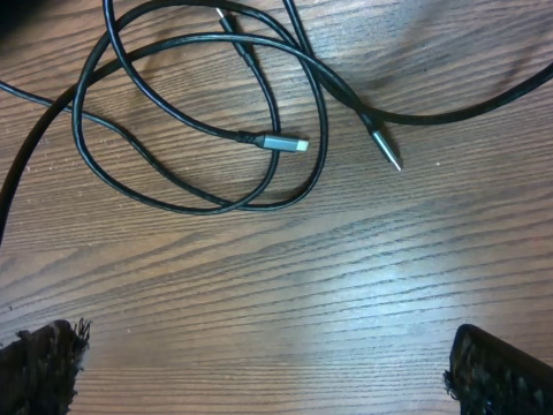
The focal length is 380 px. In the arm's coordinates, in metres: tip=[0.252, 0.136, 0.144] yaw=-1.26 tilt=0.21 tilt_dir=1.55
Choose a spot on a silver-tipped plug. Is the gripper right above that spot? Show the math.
Silver-tipped plug: at (286, 143)
Spot straight below the gripper: (320, 179)
Error right in the picture ~ -0.021 m
Error up in the picture ~ 0.023 m
Picture right, in the arm's axes = (cos(yaw), sin(yaw)) = (cos(-1.26), sin(-1.26)) = (0.306, -0.952)
Picture up, in the arm's axes = (-sin(yaw), cos(yaw)) = (0.952, 0.306)
Move = error right * picture right + error up * picture up = -0.021 * (0.306, -0.952) + 0.023 * (0.952, 0.306) = (0.015, 0.027) m
Goal = tip + move = (0.252, 0.136) + (0.015, 0.027) = (0.267, 0.163) m
Length of the move = sqrt(0.015**2 + 0.027**2) = 0.031 m
Lined up (within 0.02 m)? 0.031 >= 0.02, so no
